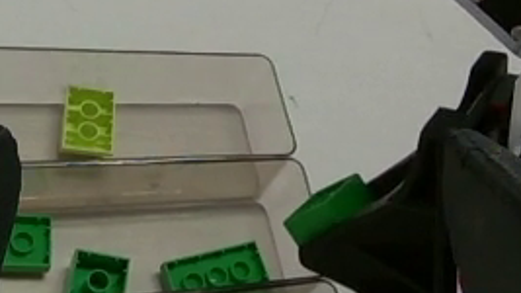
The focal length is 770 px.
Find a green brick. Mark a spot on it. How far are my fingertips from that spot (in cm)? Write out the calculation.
Where the fingertips would meet: pixel (227, 146), depth ≈ 14.9 cm
Green brick: pixel (28, 252), depth ≈ 43.5 cm
Ahead = object depth - fingertip depth = 43.5 - 14.9 = 28.6 cm
Right of the fingertips ≈ -12.3 cm
Down from the fingertips ≈ 9.3 cm
Total distance = √(ahead² + right² + down²) = √(28.6² + (-12.3)² + 9.3²) = 32.5 cm
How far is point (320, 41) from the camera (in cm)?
63.7
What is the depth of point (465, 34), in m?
0.71
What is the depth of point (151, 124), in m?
0.53
